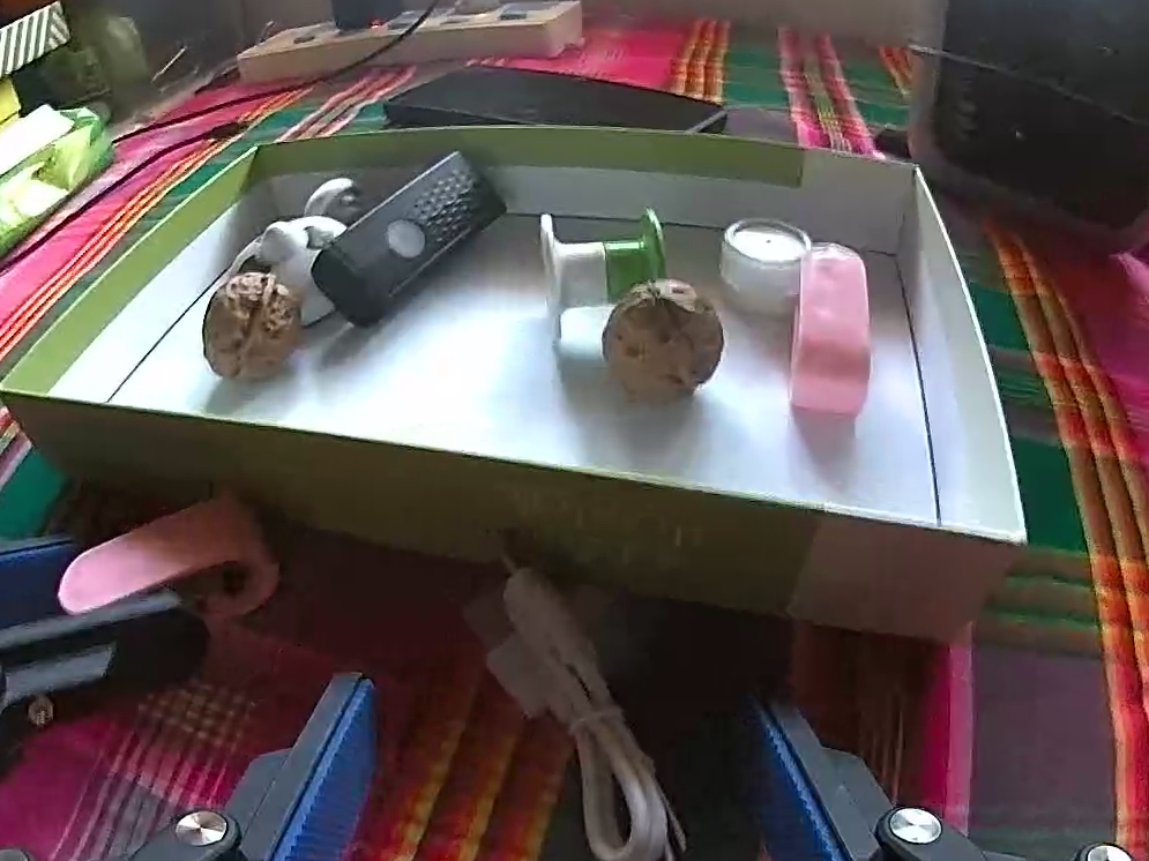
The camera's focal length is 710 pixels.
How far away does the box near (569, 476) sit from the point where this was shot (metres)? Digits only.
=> 0.114
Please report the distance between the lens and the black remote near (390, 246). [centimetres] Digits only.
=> 19.3
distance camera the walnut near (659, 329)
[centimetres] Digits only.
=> 15.1
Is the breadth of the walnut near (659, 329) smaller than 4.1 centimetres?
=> yes
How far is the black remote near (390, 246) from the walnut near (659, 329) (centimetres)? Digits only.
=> 9.0
